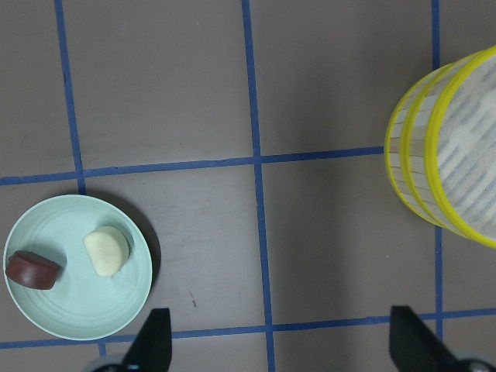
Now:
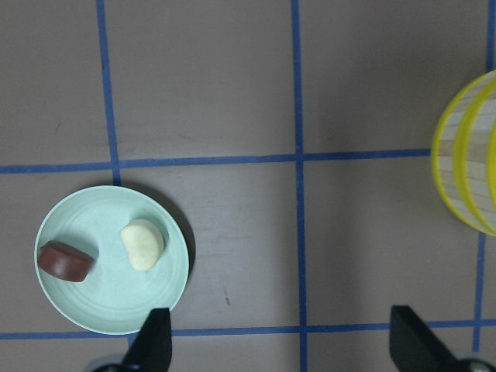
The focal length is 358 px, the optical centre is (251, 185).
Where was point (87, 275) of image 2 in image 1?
[55, 283]
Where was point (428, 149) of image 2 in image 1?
[381, 147]
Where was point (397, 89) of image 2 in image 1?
[347, 91]
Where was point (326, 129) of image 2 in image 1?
[282, 131]
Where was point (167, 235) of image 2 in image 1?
[132, 241]
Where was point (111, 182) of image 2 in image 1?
[77, 191]
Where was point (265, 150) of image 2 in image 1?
[224, 154]
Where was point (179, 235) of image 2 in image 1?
[142, 240]
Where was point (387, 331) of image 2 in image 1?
[350, 327]
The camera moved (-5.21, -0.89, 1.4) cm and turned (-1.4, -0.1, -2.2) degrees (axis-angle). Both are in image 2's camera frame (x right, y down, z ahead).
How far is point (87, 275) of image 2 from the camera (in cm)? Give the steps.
In image 1: (55, 283)
Lens distortion: small
Corrected for the turn = (55, 283) rotated by (1.4, 0.1, 2.2) degrees = (54, 266)
Parallax in x = 54 − 87 = -33 px
Pixels from centre = 54 − 251 = -197 px
Depth = (focal length × move right − pixels from centre × move ahead) ÷ parallax = (358 × (-5.21) − (-197) × 1.4) ÷ (-33) = (-1865.18 − (-275.8)) ÷ (-33) = -1589.38 ÷ (-33) = 48.2 cm
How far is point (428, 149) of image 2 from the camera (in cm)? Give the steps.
In image 1: (381, 147)
Lens distortion: small
Corrected for the turn = (381, 147) rotated by (1.4, 0.1, 2.2) degrees = (384, 143)
Parallax in x = 384 − 428 = -44 px
Pixels from centre = 384 − 251 = 133 px
Depth = (focal length × move right − pixels from centre × move ahead) ÷ parallax = (358 × (-5.21) − 133 × 1.4) ÷ (-44) = (-1865.18 − 186.2) ÷ (-44) = -2051.38 ÷ (-44) = 46.6 cm
